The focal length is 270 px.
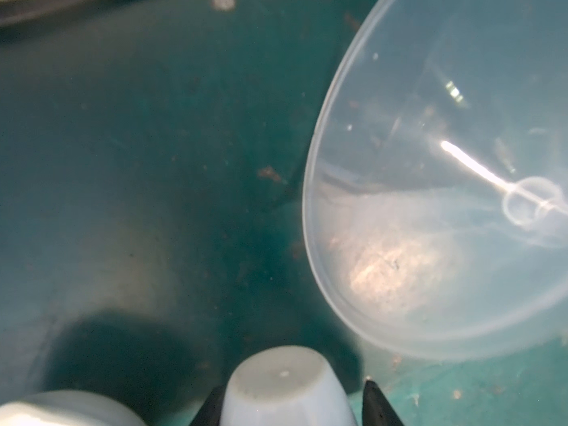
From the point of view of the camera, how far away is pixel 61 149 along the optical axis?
0.07 m

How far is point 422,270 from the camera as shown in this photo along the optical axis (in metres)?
0.08

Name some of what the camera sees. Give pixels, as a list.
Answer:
- small white cup (284, 405)
- clear funnel (497, 192)

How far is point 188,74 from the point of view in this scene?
70 millimetres

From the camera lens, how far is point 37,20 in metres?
0.07

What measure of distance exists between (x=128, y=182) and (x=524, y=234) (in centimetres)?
11.7

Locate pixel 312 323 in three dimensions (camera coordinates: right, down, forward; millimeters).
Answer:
(10, 35, 86)

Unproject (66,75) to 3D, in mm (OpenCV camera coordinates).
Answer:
(-51, -30, 69)

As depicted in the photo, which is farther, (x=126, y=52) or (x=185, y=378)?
(x=185, y=378)

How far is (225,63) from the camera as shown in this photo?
6.9cm

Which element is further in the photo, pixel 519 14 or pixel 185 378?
pixel 185 378

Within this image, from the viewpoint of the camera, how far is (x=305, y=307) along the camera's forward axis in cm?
8.5

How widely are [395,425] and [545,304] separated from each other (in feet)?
0.22

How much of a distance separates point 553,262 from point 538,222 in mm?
15

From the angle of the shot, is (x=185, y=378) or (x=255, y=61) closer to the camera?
(x=255, y=61)

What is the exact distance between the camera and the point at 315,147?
0.07 metres

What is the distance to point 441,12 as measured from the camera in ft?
0.22

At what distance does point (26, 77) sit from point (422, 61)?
0.10 meters
